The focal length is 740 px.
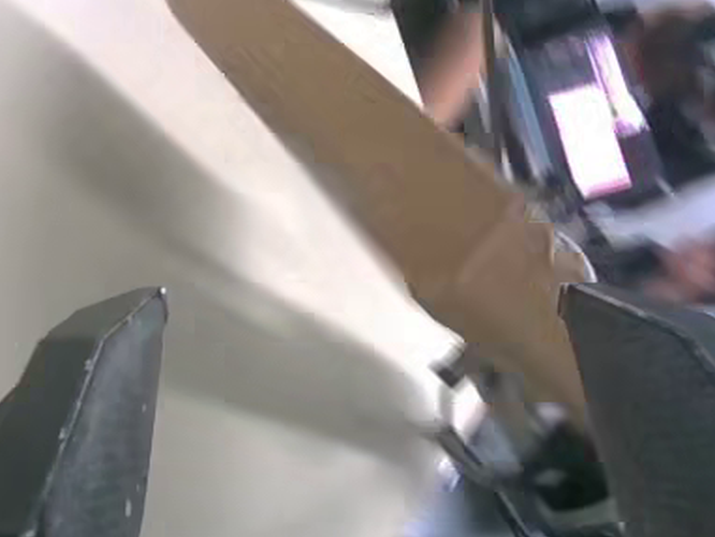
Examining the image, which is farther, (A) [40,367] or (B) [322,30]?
(B) [322,30]

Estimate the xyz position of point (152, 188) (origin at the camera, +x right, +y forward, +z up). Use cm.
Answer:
(-6.9, 24.3, 2.7)

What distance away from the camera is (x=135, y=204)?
0.767 ft

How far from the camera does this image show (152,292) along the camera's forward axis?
0.093m

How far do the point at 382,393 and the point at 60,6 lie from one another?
0.763ft

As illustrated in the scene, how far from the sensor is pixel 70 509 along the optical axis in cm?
6.1

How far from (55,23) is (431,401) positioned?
28.6 cm

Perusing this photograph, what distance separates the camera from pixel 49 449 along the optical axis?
0.061m

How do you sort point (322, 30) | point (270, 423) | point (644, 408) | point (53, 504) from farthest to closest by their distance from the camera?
1. point (270, 423)
2. point (322, 30)
3. point (644, 408)
4. point (53, 504)

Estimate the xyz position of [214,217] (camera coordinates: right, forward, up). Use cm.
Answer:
(-5.3, 27.1, 1.9)

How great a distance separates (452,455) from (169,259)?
0.243 meters

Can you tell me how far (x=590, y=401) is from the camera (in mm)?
99

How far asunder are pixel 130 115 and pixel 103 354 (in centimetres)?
18.3

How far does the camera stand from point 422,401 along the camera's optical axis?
0.411 m

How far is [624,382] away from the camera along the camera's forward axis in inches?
3.49

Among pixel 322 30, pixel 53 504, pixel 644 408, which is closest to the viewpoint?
pixel 53 504

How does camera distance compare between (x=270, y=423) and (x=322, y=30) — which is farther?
(x=270, y=423)

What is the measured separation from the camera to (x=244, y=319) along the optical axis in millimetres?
276

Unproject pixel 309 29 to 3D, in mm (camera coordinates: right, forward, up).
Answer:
(-12, 184, 60)

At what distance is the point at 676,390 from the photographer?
7.7 cm

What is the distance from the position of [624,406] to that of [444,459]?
0.348 m

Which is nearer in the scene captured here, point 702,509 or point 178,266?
point 702,509

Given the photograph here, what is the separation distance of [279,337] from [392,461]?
107 millimetres
